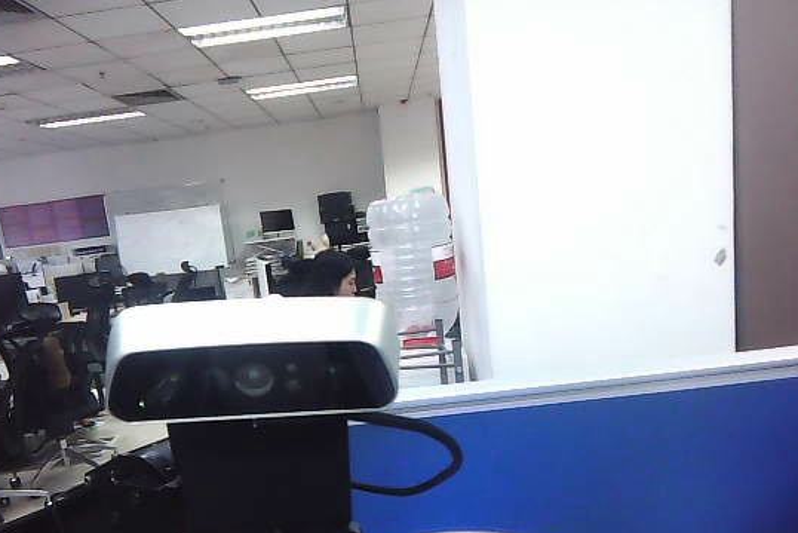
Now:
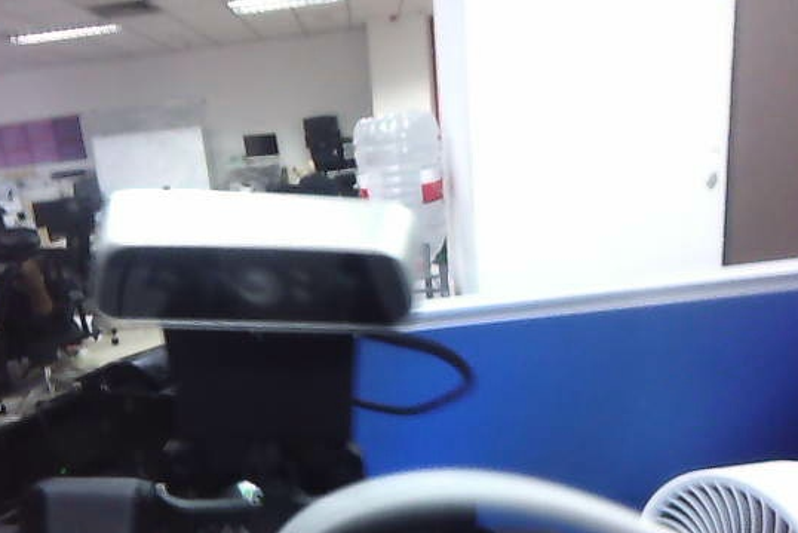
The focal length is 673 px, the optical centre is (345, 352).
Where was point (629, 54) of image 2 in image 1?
[629, 138]
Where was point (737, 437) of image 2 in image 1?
[750, 524]
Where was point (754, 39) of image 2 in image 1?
[751, 121]
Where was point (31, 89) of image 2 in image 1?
[58, 171]
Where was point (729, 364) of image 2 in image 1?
[736, 450]
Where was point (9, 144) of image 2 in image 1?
[34, 222]
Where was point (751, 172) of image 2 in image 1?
[756, 248]
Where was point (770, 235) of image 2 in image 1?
[779, 309]
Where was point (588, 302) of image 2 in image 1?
[591, 389]
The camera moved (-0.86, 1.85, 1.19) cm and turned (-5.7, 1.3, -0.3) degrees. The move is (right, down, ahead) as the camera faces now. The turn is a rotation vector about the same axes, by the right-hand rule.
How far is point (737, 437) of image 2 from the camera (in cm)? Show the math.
Same point in image 1: (750, 524)
Lens distortion: small
With the camera's turn undone = (750, 524) rotated by (5.7, -1.3, 0.3) degrees = (721, 454)
Parallax in y = 454 - 437 = 17 px
Pixels from centre = 454 - 352 = 102 px
Depth = (focal length * move down - pixels from centre * move ahead) / parallax = (673 * 1.85 - 102 * 1.19) / 17 = (1245.05 - 121.38) / 17 = 1123.67 / 17 = 66.1 cm
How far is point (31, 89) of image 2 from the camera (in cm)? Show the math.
Same point in image 1: (58, 171)
Lens distortion: small
With the camera's turn undone = (58, 171) rotated by (5.7, -1.3, 0.3) degrees = (31, 93)
Parallax in y = 93 - 89 = 4 px, too small to triangulate
Depth by eye ~ 600.0 cm
